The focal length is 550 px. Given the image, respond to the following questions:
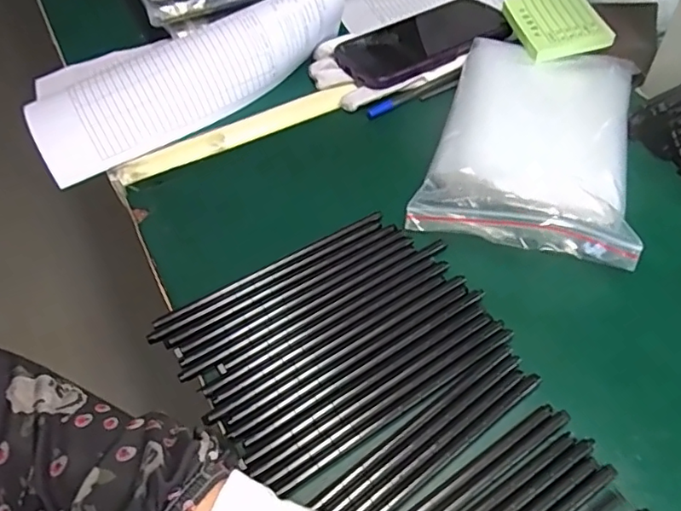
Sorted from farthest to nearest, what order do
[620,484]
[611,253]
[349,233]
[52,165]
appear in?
[52,165] → [349,233] → [611,253] → [620,484]

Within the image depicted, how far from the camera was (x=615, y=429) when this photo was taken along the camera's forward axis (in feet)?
0.971

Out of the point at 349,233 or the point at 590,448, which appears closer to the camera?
the point at 590,448

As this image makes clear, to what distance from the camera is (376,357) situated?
0.332 meters

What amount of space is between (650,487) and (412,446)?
124mm

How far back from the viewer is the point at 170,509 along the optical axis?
229 mm

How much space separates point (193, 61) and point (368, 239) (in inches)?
9.61

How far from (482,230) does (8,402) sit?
29.8 cm

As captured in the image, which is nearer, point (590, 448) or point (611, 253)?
point (590, 448)

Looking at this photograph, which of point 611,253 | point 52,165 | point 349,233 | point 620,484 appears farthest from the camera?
point 52,165

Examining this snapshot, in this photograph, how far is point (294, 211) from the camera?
18.81 inches

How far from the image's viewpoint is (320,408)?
0.312 meters

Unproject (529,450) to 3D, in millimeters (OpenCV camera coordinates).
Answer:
(103, 105, 291)

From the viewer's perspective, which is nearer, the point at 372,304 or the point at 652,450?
the point at 652,450

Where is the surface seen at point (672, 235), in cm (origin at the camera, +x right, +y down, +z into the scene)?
(23.3, -1.4, 37.9)

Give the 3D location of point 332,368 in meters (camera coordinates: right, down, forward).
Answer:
(-0.004, 0.068, 0.328)

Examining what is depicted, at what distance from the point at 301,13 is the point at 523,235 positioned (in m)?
0.287

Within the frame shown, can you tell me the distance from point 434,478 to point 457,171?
208 mm

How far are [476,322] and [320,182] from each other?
204 millimetres

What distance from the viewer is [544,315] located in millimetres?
348

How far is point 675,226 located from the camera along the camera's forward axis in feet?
1.266

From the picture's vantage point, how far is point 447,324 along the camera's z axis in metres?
0.343

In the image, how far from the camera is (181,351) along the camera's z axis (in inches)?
13.45
